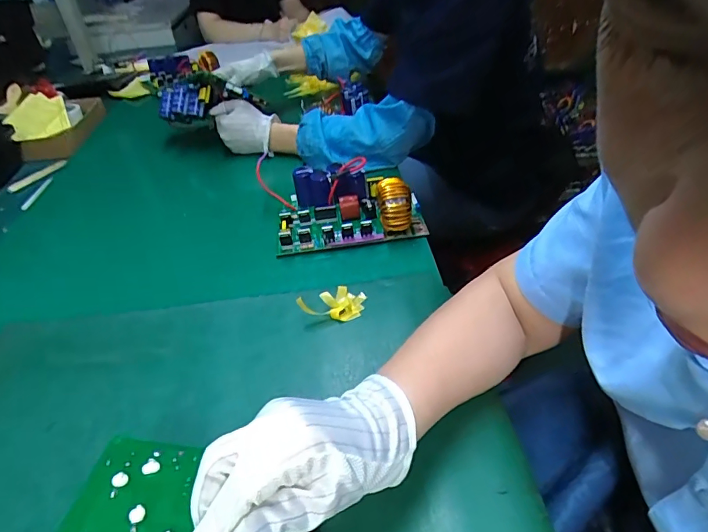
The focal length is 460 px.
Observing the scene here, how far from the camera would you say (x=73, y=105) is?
925mm

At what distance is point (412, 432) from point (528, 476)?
111mm

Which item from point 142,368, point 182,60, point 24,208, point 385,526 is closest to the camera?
point 385,526

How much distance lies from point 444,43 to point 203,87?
15.50 inches

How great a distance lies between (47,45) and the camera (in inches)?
51.86

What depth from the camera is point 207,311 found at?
0.501 meters

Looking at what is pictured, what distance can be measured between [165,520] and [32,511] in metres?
0.171

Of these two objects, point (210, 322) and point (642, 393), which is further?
point (210, 322)

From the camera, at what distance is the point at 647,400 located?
0.278m

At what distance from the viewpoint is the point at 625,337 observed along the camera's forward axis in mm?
316

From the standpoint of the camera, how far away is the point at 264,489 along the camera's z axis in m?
0.231

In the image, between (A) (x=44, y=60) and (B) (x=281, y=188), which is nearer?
(B) (x=281, y=188)

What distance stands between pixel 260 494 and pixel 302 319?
0.868 feet

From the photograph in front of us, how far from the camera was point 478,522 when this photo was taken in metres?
0.319

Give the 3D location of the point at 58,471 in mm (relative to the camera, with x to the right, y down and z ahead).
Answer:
(-243, 168, 376)

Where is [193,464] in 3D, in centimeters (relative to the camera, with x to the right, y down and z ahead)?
(-10.9, 13.5, 31.3)

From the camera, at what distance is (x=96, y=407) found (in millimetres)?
421

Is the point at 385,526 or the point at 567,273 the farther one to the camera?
the point at 567,273

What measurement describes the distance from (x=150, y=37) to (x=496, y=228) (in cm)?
130.2

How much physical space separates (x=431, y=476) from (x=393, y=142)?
510mm

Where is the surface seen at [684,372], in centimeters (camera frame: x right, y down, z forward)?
(16.9, 5.5, 23.4)

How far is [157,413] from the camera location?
41.3 cm

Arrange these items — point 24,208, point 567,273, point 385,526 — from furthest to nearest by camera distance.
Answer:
1. point 24,208
2. point 567,273
3. point 385,526
